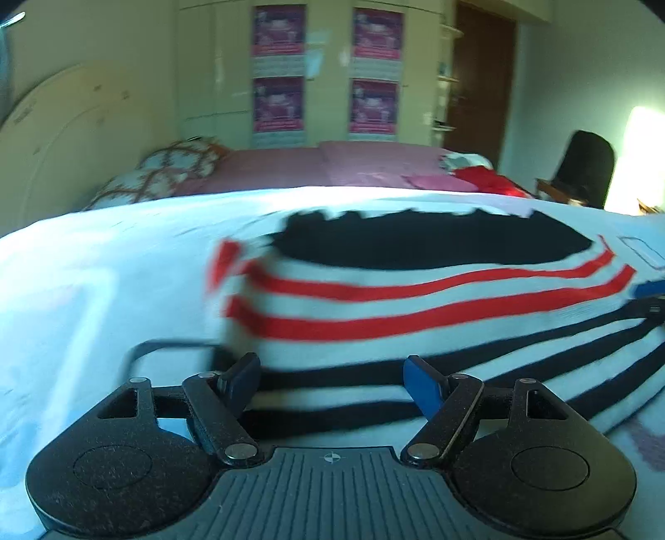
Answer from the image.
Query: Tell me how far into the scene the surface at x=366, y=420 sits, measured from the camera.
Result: Roughly 14.0 cm.
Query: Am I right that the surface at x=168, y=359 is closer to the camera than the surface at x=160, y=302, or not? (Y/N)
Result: Y.
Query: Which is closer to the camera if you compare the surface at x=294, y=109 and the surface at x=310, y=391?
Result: The surface at x=310, y=391.
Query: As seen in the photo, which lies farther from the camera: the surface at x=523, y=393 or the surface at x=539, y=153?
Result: The surface at x=539, y=153.
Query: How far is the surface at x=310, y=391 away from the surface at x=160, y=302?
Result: Roughly 13.3 cm.
